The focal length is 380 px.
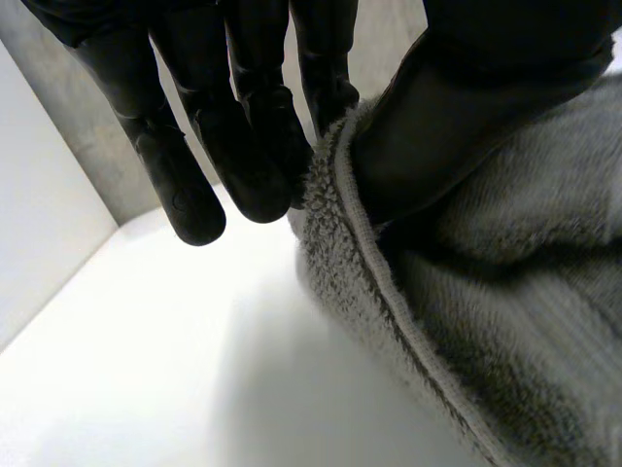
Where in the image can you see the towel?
(505, 321)

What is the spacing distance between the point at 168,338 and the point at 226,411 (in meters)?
0.10

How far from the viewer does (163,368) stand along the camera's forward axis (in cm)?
25.1

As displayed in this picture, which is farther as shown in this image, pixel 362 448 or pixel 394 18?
pixel 394 18

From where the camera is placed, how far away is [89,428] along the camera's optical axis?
0.741ft

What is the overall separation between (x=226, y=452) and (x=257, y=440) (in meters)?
0.01

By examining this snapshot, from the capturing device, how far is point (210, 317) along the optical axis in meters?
0.28

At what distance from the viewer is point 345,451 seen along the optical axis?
162 mm

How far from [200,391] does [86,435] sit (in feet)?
0.24

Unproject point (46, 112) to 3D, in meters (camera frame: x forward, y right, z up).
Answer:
(0.587, -0.412, 0.193)

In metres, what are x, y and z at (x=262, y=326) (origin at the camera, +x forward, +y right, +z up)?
(0.252, -0.032, -0.059)

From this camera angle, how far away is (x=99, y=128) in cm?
61.8

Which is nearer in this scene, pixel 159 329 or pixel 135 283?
pixel 159 329

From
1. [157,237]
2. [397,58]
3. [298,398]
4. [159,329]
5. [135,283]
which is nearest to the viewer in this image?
[298,398]

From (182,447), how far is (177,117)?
1.814 ft

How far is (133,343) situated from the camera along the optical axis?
0.954 ft

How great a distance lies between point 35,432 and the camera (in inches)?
9.52

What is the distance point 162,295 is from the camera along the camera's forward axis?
34.8cm
